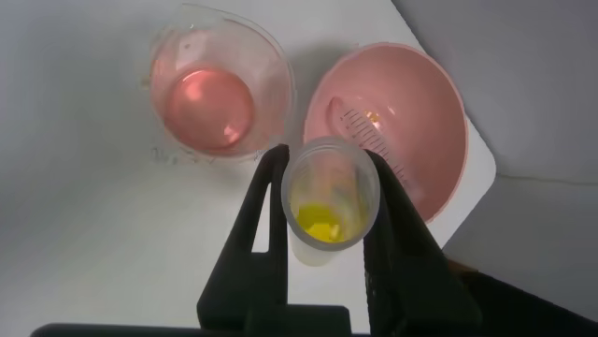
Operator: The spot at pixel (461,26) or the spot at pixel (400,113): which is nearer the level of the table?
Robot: The spot at pixel (400,113).
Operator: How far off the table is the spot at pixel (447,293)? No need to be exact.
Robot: 221mm.
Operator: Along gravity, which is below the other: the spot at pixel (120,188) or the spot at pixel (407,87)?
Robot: The spot at pixel (120,188).
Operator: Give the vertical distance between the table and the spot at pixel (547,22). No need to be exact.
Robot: 115mm.
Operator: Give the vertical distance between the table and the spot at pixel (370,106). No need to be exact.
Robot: 17mm.
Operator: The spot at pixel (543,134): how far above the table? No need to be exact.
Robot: 67mm.
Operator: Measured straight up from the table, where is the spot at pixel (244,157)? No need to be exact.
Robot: 0mm.
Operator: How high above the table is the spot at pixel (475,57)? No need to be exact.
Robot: 49mm.
